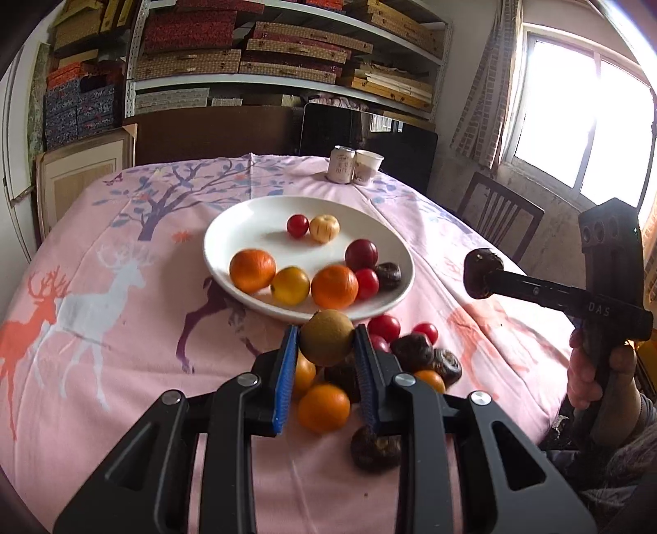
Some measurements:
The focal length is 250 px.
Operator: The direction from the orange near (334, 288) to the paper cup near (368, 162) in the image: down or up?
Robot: Up
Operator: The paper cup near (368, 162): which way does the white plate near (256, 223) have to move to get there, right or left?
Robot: Right
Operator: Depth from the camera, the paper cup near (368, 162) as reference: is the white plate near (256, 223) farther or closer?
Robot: Closer
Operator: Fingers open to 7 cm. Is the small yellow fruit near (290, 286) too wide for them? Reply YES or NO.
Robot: NO
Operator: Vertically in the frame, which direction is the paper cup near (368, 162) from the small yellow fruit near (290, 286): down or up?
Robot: Up
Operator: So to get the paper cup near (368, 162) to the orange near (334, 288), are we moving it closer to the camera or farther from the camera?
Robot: Closer
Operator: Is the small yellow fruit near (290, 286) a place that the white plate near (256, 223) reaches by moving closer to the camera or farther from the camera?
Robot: Closer
